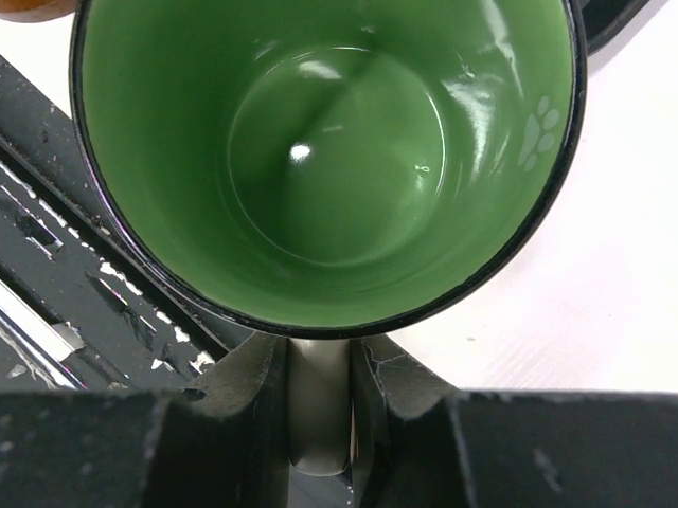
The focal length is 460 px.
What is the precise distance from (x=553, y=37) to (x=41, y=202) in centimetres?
23.4

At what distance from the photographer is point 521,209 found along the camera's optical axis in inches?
3.62

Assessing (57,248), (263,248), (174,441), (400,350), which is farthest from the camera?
(57,248)

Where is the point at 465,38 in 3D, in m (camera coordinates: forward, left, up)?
(0.115, -0.032, 0.054)

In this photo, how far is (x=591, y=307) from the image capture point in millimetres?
208

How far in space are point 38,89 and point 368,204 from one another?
0.620 feet

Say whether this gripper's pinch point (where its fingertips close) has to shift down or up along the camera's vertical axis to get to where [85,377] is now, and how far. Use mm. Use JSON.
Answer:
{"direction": "down", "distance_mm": 46}

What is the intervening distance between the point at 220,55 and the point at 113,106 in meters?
0.04

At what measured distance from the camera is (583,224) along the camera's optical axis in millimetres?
205

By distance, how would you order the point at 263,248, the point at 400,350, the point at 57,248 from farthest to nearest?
the point at 57,248 > the point at 263,248 > the point at 400,350

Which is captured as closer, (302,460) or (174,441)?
(174,441)

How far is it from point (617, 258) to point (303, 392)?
0.17 metres

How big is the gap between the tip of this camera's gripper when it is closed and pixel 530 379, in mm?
121

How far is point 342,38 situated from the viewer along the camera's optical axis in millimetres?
137

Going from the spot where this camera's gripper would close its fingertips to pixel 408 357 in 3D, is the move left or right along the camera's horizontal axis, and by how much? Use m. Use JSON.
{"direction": "right", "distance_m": 0.021}

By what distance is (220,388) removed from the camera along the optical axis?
7.6 cm

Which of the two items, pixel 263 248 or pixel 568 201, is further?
pixel 568 201

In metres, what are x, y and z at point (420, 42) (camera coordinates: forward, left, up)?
(0.128, -0.022, 0.059)

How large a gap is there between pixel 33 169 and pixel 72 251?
4.6 cm

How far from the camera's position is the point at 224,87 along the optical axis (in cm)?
13.1

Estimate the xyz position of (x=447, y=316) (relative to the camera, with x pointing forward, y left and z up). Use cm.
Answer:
(21.3, -5.0, -2.9)

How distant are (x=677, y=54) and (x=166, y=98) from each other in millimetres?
207

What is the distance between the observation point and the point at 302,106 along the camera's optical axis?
5.63 inches

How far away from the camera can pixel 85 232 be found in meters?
0.23

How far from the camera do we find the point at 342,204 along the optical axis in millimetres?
144

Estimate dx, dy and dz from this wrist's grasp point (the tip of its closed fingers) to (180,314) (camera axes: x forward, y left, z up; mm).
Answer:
(76, 73, -13)
